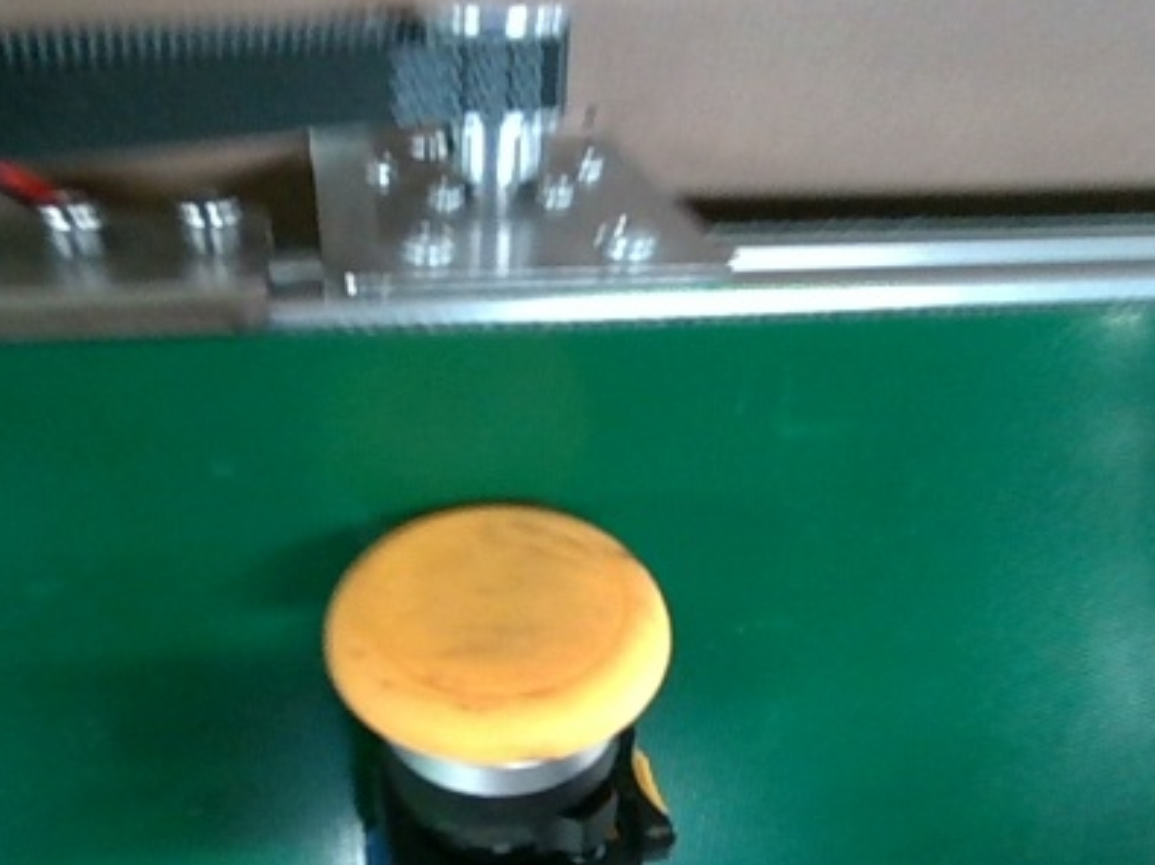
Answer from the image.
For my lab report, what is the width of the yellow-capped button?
41 mm
